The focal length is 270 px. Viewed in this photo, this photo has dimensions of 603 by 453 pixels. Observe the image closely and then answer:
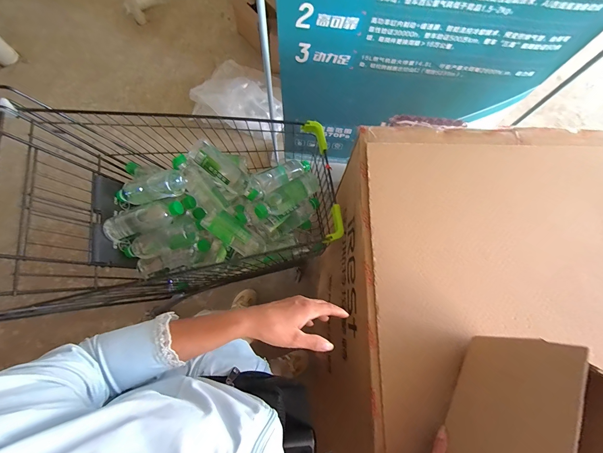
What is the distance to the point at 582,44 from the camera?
69.5 cm

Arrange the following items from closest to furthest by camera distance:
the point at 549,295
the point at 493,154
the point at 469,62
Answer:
the point at 549,295
the point at 493,154
the point at 469,62

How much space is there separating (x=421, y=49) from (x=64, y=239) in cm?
99.0

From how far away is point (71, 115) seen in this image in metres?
0.61

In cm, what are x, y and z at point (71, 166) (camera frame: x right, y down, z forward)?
(-53.6, -13.9, 63.7)

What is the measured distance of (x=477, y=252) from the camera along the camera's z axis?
0.55m

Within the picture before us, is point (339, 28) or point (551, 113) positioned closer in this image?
point (339, 28)

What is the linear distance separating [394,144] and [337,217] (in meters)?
0.20

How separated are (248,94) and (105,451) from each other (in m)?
1.52

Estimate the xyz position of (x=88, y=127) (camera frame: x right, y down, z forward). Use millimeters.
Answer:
(-509, -236, 655)

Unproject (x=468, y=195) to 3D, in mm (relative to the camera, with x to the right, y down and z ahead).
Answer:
(355, -66, 584)

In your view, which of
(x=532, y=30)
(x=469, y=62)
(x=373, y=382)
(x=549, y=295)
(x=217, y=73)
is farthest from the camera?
(x=217, y=73)

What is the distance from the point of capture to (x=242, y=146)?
756mm

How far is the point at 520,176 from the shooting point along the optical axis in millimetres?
576

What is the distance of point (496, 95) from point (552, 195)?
0.47 m

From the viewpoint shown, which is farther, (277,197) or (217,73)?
(217,73)

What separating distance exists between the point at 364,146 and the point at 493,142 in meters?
0.29

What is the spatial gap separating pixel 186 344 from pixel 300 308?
0.15m

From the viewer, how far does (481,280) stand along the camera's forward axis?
0.54m

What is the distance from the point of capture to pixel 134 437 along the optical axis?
0.20 m

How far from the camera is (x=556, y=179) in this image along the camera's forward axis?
1.859ft

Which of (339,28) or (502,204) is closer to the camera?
(502,204)

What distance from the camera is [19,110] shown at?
0.57m
